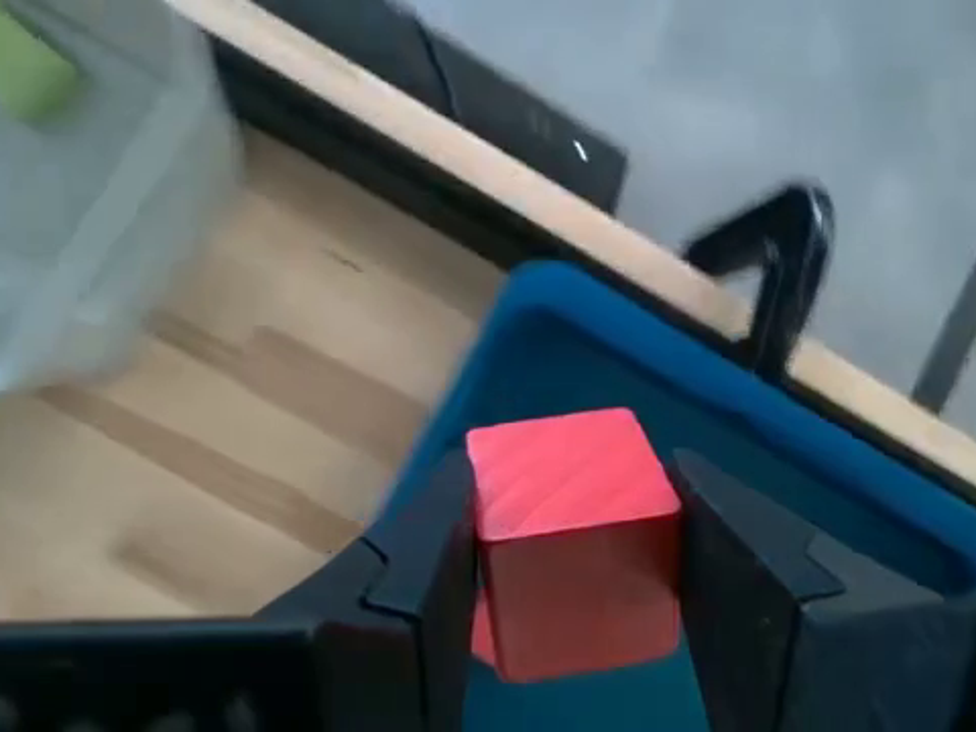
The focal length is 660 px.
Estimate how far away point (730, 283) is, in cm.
31.7
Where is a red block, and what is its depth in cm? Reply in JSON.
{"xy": [578, 501], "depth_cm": 9.3}
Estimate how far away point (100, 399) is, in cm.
26.8
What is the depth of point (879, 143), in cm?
125.6
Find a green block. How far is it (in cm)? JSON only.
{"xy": [3, 59], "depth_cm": 25.3}
